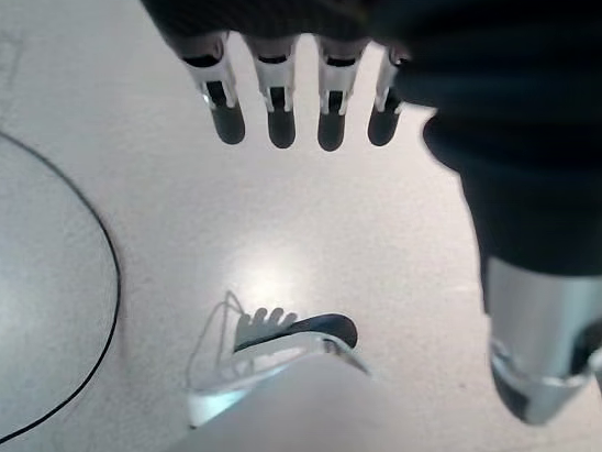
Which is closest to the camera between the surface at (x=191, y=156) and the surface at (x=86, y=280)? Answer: The surface at (x=86, y=280)
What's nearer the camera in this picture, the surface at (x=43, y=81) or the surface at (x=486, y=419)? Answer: The surface at (x=486, y=419)
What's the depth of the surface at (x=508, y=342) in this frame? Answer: About 8.2 centimetres
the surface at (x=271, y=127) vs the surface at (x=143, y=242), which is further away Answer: The surface at (x=143, y=242)
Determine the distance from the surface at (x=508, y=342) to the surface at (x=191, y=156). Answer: About 60.5 centimetres
